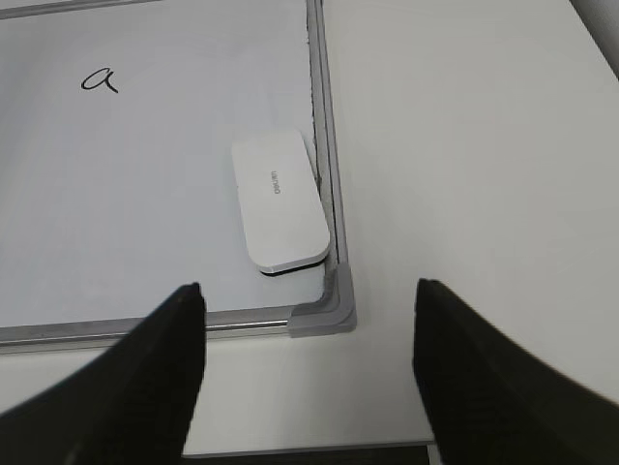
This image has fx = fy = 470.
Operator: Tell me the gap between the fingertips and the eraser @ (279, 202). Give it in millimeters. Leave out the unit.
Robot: 265
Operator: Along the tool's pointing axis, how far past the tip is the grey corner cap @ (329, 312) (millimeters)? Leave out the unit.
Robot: 172
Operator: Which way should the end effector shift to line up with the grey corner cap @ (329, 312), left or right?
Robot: right
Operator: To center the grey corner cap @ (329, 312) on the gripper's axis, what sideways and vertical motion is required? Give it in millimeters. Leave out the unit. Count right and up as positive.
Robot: [18, -124]
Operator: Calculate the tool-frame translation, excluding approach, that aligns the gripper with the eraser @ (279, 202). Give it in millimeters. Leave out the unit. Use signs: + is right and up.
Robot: [-18, -76]
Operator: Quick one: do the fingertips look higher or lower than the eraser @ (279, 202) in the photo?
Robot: lower
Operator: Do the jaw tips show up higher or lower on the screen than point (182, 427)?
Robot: higher
